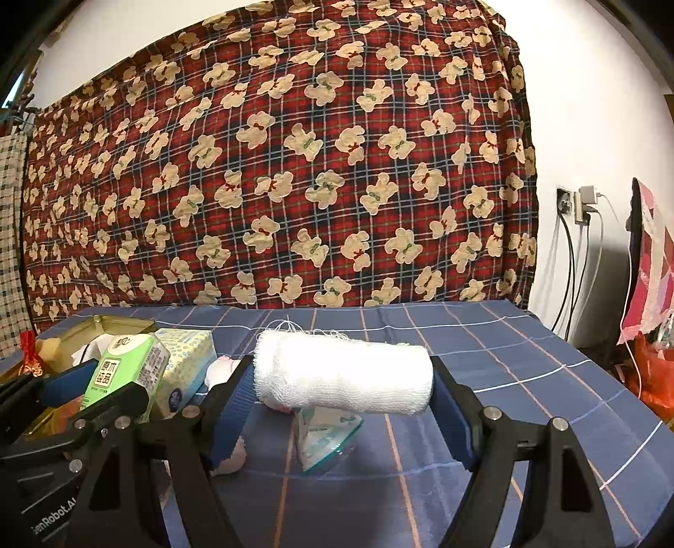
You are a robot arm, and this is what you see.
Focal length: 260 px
### Distance of the surface at <244, 312> relative to the surface at <247, 348>?
(A) 59.7 centimetres
(B) 30.2 centimetres
(C) 7.7 centimetres
(D) 15.2 centimetres
D

### Let me know the depth of the surface at <292, 113>.
(A) 39.7 centimetres
(B) 83.0 centimetres
A

### Is the camera closer to the surface at <253, 185> than to the surface at <458, 285>?
(A) No
(B) Yes
B

